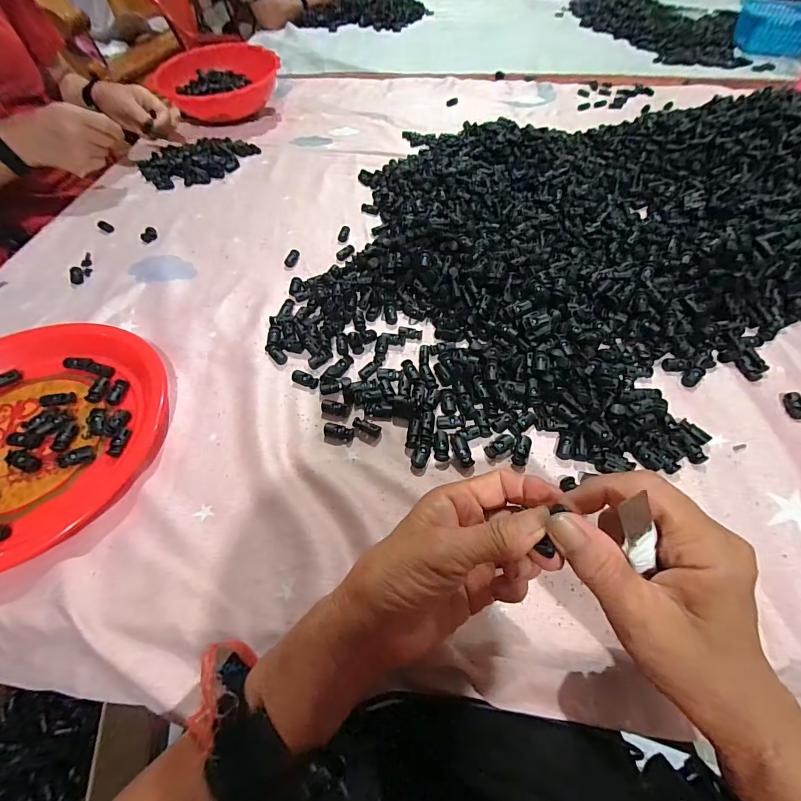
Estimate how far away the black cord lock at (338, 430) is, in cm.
36.3
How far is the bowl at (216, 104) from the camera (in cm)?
78.5
